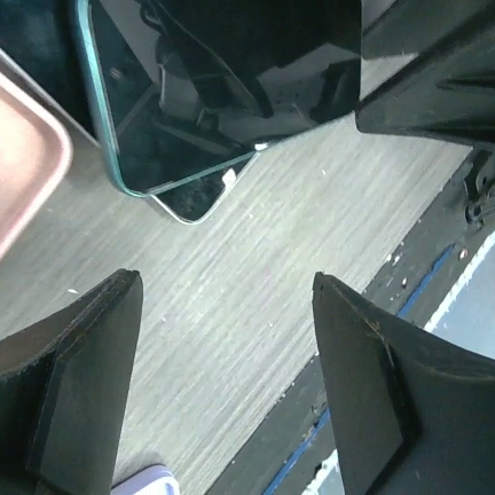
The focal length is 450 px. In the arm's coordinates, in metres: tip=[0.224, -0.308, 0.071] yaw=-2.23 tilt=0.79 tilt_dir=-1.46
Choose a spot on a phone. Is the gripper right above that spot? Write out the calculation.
Phone: at (213, 64)
Going straight down, the gripper lands at: (148, 227)
Gap right in the picture ~ 0.021 m
Gap up in the picture ~ 0.066 m
Picture right, in the arm's axes = (cos(yaw), sin(yaw)) = (cos(-2.23), sin(-2.23)) = (-0.612, -0.790)
Picture up, in the arm's axes = (-sin(yaw), cos(yaw)) = (0.790, -0.612)
Move = gap right * picture right + gap up * picture up = 0.021 * (-0.612, -0.790) + 0.066 * (0.790, -0.612) = (0.039, -0.057) m
Target = tip + move = (0.224, -0.308) + (0.039, -0.057) = (0.263, -0.365) m
Length of the move = sqrt(0.039**2 + (-0.057)**2) = 0.069 m
Lined up (within 0.02 m)? 0.069 >= 0.02, so no
